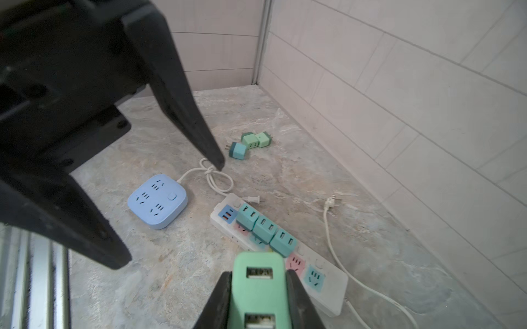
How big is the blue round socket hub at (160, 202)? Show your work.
Actual size ≈ 10.2 cm
Edges: (142, 184), (175, 217)
Apparent size = √((175 - 142)² + (217 - 184)²) = 47 px
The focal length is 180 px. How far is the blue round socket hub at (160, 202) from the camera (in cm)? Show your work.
Distance from the camera = focal length · actual size / apparent size = 180 · 10.2 / 47 = 39.1 cm
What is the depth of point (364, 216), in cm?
52.4
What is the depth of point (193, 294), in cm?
33.5
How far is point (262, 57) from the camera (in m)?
0.830
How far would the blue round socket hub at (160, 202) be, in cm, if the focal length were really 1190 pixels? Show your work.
Distance from the camera = focal length · actual size / apparent size = 1190 · 10.2 / 47 = 258.3 cm
